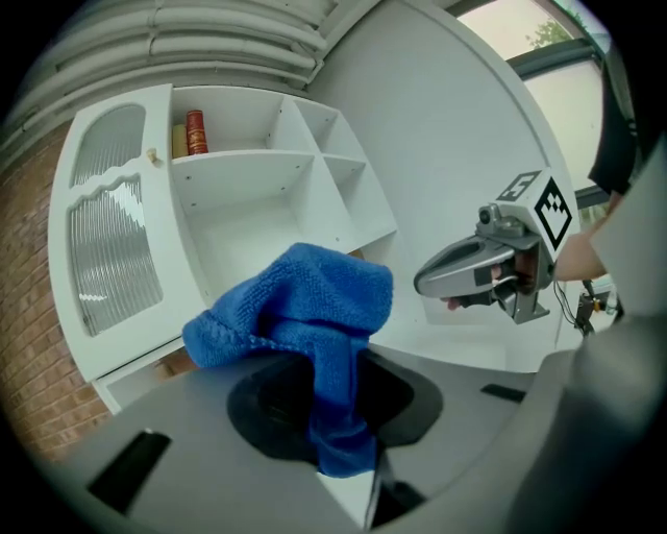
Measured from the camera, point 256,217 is 0.532 m away.
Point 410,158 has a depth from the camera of 0.724 m.
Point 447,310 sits 0.631 m from the camera.
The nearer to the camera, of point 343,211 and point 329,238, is point 343,211.
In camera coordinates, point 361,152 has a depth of 0.608 m.
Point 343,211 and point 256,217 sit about 0.321 m from each other.
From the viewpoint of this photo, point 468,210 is 0.638 m away.
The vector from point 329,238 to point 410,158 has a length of 0.698 m.
